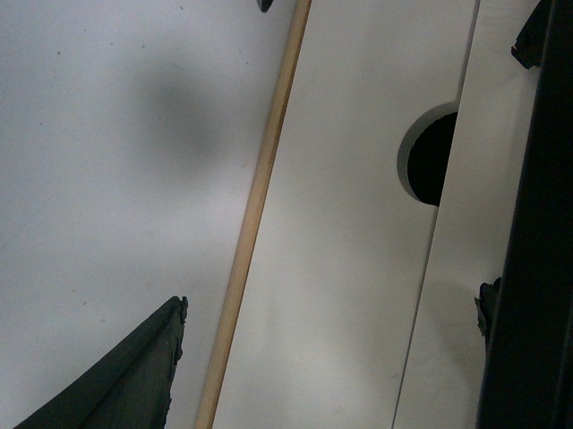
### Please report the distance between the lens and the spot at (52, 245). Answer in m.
0.159 metres.

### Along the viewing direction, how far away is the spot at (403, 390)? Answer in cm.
11.7 centimetres from the camera.

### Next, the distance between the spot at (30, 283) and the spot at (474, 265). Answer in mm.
About 176 millimetres apart.

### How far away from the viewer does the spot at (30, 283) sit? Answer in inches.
Its depth is about 6.1 inches.

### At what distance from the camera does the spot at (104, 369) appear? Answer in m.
Roughly 0.073 metres.

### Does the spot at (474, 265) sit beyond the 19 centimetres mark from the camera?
no

